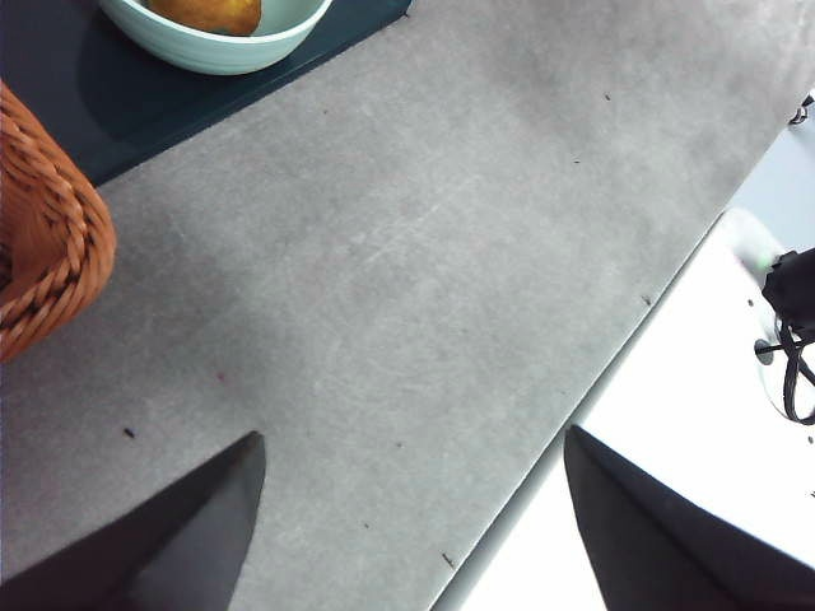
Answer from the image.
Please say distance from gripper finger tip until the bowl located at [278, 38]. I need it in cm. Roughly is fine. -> 21 cm
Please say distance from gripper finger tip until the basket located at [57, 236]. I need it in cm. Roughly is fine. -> 16 cm
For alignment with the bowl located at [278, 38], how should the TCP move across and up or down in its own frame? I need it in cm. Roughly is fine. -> 6 cm left / 9 cm up
